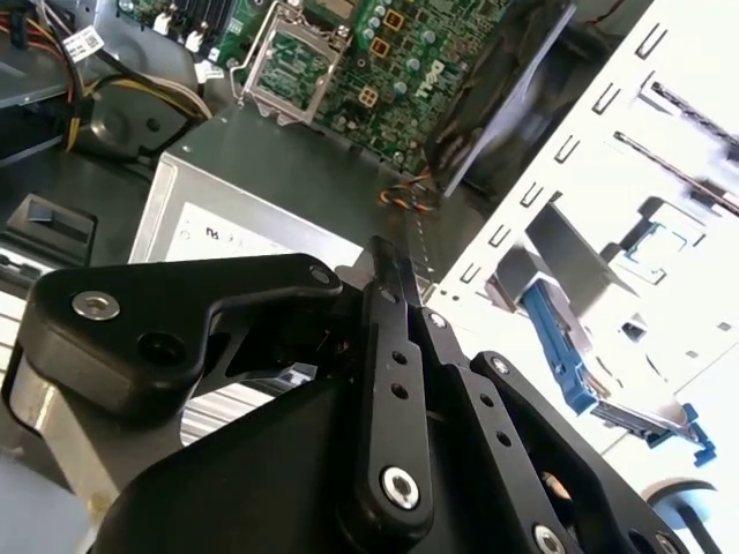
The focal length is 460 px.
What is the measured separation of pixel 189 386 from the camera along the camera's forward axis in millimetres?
69

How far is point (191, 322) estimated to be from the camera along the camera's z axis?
0.255ft

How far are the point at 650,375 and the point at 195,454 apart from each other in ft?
1.192

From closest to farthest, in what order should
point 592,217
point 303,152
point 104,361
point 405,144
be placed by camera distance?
1. point 104,361
2. point 303,152
3. point 405,144
4. point 592,217

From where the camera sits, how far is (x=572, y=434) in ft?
0.315

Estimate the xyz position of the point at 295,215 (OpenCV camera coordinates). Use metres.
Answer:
(-0.035, -0.029, 0.216)

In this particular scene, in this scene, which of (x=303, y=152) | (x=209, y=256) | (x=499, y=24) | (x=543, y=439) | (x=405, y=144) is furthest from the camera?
(x=405, y=144)

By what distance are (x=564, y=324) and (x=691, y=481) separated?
2.147 meters

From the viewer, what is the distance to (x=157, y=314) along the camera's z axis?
0.249 ft

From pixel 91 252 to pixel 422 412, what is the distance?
0.243 metres

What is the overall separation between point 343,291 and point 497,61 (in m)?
0.175

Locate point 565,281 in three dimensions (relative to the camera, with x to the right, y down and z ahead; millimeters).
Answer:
(127, 3, 294)

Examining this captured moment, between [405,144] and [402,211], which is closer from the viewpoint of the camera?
[402,211]

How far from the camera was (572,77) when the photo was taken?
0.611ft

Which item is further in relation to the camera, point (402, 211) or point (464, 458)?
point (402, 211)

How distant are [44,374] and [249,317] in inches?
1.45

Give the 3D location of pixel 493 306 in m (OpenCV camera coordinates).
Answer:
(0.078, 0.019, 0.284)

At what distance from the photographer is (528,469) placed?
0.076m

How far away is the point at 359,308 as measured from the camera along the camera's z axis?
11.5cm

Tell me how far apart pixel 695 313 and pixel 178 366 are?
499 mm

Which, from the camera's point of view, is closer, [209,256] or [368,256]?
[368,256]

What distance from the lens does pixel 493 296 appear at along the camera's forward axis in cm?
29.8

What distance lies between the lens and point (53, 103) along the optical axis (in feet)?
0.899
